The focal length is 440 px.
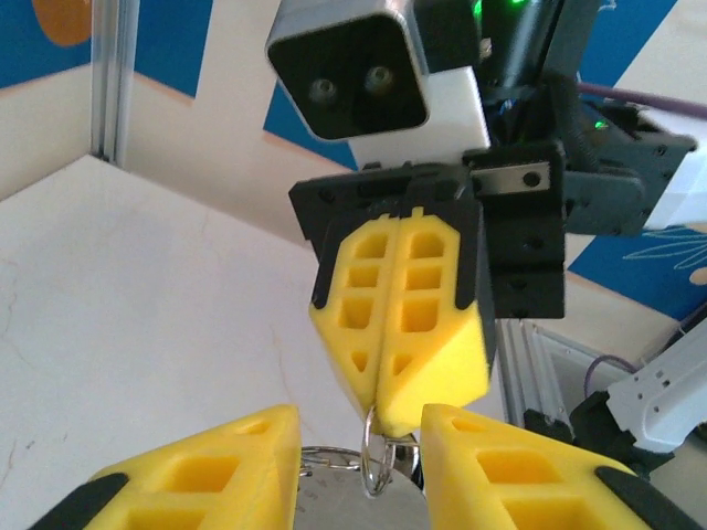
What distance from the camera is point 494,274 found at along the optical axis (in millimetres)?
169

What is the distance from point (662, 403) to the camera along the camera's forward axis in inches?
16.92

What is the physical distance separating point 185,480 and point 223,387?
1.381 ft

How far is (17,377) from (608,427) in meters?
0.58

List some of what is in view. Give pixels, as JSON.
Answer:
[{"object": "ring", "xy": [377, 455]}]

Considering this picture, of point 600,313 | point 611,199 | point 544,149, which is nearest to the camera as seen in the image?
point 544,149

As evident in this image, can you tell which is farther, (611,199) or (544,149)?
(611,199)

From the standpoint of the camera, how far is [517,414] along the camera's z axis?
0.60 m

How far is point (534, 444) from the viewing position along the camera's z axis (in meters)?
0.07

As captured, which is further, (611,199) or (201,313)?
(201,313)

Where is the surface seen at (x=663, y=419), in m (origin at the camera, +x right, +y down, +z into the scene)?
(0.307, 0.154, 0.426)

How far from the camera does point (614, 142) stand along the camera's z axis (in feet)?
0.71

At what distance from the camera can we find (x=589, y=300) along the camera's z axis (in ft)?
2.46

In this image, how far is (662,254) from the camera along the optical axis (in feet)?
2.24

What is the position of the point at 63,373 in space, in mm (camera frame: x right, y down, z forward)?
(-277, 104, 409)

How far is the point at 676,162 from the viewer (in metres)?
0.22

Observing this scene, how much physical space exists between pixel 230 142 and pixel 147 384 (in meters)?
0.41

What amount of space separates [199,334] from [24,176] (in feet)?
1.11
